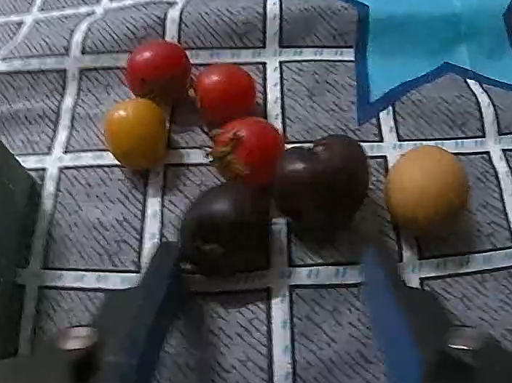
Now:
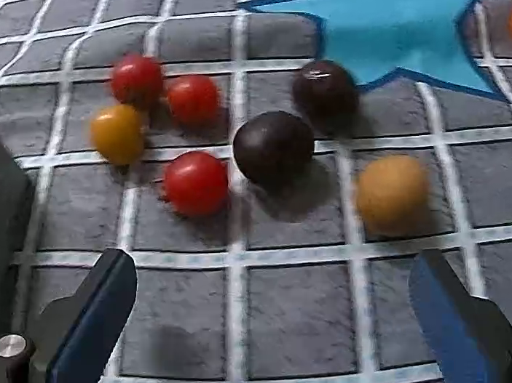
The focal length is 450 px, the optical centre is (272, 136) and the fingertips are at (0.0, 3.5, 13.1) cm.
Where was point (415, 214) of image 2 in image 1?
[462, 221]
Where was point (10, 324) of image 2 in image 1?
[17, 350]
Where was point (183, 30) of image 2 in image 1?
[207, 11]
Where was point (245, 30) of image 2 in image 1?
[277, 13]
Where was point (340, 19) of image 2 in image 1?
[381, 6]
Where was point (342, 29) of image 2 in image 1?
[385, 17]
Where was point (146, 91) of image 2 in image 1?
[169, 83]
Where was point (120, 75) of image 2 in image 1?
[139, 63]
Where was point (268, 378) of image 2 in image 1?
out of view
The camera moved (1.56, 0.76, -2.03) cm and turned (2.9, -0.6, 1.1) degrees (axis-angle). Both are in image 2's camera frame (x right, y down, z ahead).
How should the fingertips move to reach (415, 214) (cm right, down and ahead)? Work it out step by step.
Same point in image 1: (462, 221)
Lens distortion: too large to triangulate
Depth ≈ 13.5 cm
Right of the camera ≈ 4.5 cm
Down from the camera ≈ 2.4 cm
From the fingertips = (right, down, depth) - fingertips = (4.5, 2.4, 13.5) - (0.0, 3.5, 13.1) = (4.5, -1.1, 0.4) cm
Would the fingertips close on that exact spot? maybe
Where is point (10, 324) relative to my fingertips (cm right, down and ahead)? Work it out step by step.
Same point in image 1: (17, 350)
Lens distortion: too large to triangulate
Depth ≈ 12.6 cm
Right of the camera ≈ -9.0 cm
Down from the camera ≈ 6.5 cm
From the fingertips = (right, down, depth) - fingertips = (-9.0, 6.5, 12.6) - (0.0, 3.5, 13.1) = (-9.0, 3.0, -0.5) cm
Would the fingertips close on that exact spot? no
